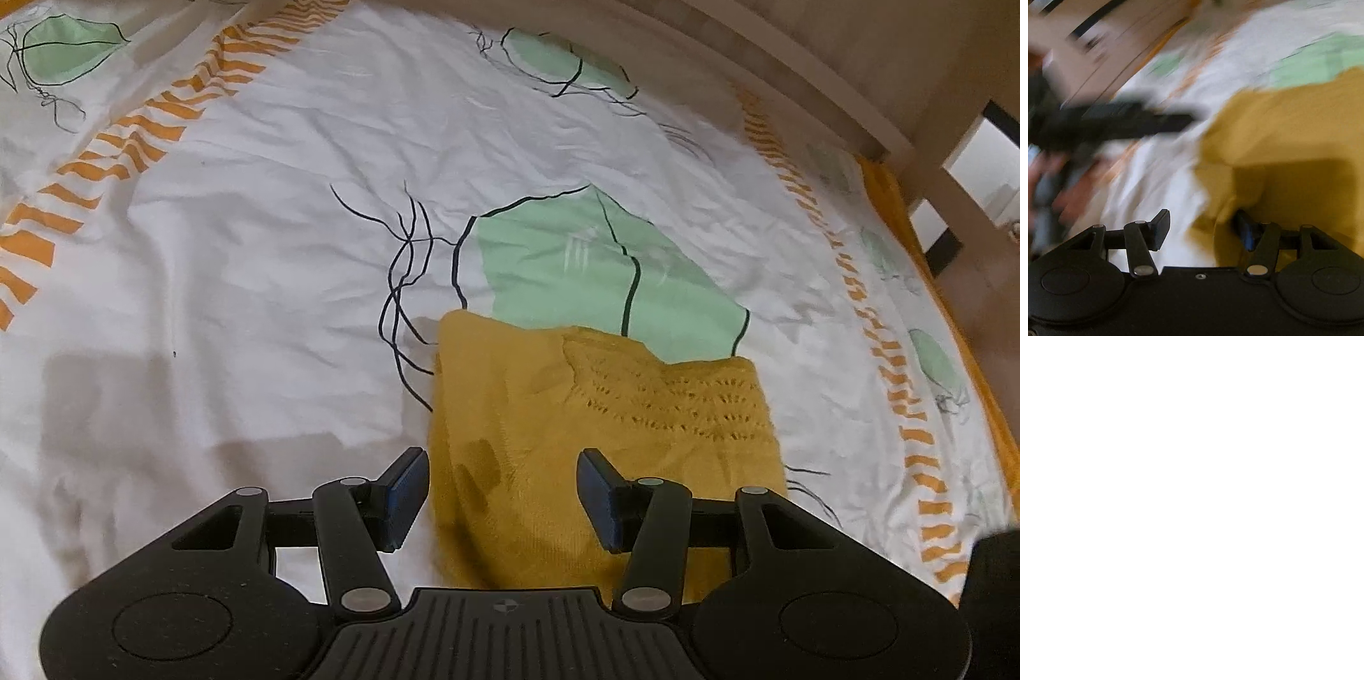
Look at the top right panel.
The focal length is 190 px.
In terms of distance to the camera, between the sheet @ (1153, 181) and the point at (1118, 75) the larger belongs to the point at (1118, 75).
The depth of the point at (1132, 69) is 89.1 centimetres.
The point at (1240, 96) lies at roughly 25.8 centimetres from the camera.
Of the point at (1191, 90) and the point at (1083, 281), the one farther from the camera is the point at (1191, 90).
The point at (1178, 89) lies at roughly 54.6 centimetres from the camera.
Along the camera's viewing axis, the point at (1106, 22) is 74.8 centimetres out.
